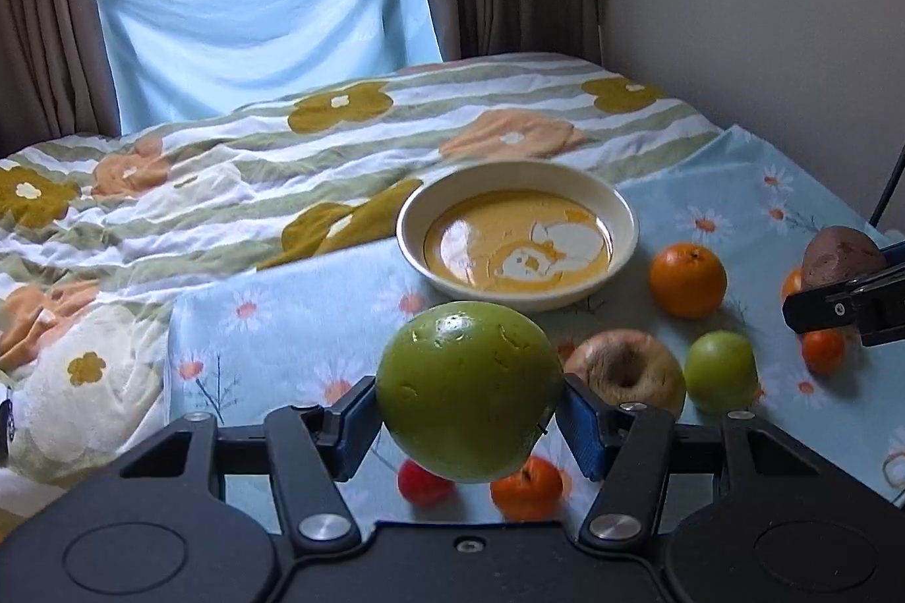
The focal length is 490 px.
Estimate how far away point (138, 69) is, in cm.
126.4
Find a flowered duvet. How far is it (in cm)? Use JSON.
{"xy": [76, 241], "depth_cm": 81.1}
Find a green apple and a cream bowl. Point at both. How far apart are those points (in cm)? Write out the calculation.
Green apple: at (468, 381), depth ≈ 11.7 cm
Cream bowl: at (468, 181), depth ≈ 47.6 cm
Offset in the image plane ≈ 11.7 cm
Depth offset = 47.6 − 11.7 = 35.9 cm
Total distance = √(offset in the image plane² + depth offset²) = √(11.7² + 35.9²) = 37.8 cm
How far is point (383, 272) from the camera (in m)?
0.42
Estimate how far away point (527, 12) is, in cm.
146.0
